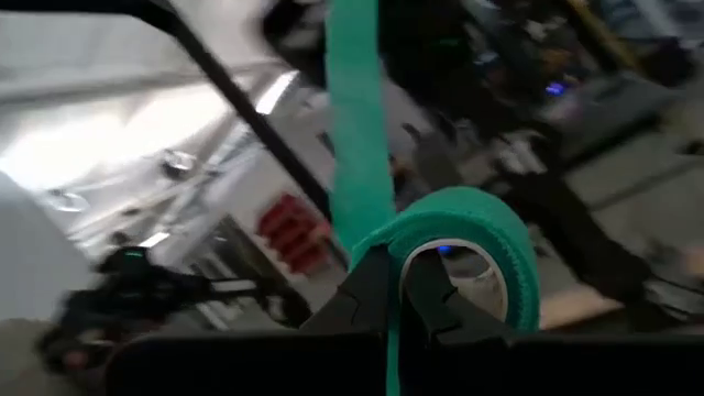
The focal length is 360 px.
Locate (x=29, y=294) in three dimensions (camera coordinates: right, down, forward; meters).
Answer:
(-1.973, 0.572, 2.131)

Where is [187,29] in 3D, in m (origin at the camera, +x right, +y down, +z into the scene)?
(-0.328, -0.335, 0.691)

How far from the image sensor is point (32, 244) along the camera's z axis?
7.574 feet

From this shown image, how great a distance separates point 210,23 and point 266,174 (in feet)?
7.711

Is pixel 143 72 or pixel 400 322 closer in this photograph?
pixel 400 322

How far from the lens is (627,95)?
93.5 cm

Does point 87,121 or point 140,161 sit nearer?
point 87,121

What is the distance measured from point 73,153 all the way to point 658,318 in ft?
13.433

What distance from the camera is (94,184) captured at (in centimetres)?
373.3

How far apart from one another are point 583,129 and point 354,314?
110.6 centimetres

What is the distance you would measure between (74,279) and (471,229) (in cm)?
302.8

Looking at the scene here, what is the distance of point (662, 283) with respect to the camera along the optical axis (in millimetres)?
605

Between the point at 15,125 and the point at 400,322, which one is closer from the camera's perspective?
the point at 400,322

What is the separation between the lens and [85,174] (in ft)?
11.597

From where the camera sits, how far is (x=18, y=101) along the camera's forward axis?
2203 millimetres

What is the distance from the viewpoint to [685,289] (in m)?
0.575

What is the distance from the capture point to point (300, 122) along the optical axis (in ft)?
17.265
